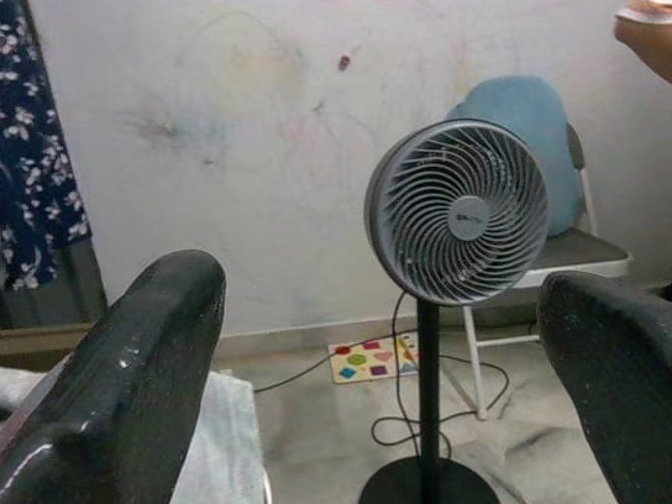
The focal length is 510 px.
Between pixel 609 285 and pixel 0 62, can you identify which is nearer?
pixel 609 285

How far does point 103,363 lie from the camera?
62 millimetres

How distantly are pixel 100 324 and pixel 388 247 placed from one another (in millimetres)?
618

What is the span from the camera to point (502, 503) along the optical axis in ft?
3.322

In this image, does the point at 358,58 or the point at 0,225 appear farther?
the point at 358,58

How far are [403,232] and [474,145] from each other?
15.3 centimetres

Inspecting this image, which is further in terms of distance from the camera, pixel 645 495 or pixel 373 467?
pixel 373 467

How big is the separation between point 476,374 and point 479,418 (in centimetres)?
10.6

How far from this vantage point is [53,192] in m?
1.054

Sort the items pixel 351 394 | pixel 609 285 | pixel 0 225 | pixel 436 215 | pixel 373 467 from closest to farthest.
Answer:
pixel 609 285 < pixel 436 215 < pixel 0 225 < pixel 373 467 < pixel 351 394

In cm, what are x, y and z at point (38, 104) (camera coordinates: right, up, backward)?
(-59.7, 29.7, -102.6)

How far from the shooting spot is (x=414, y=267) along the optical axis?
2.285 feet

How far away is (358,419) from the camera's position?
126.3 centimetres

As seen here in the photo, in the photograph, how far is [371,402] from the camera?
1.319 m

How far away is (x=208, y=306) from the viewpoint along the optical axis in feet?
0.300

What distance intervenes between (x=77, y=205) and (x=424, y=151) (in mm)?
814

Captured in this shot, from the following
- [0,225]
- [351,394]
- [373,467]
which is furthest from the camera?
[351,394]

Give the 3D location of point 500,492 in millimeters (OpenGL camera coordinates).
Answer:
(343, -500, -1034)

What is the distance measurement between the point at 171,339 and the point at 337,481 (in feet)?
3.696

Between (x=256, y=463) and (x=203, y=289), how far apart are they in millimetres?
224

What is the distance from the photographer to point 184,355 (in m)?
0.079

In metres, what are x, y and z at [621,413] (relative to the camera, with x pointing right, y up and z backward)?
(0.043, -0.024, -0.074)

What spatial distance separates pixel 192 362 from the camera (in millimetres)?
84
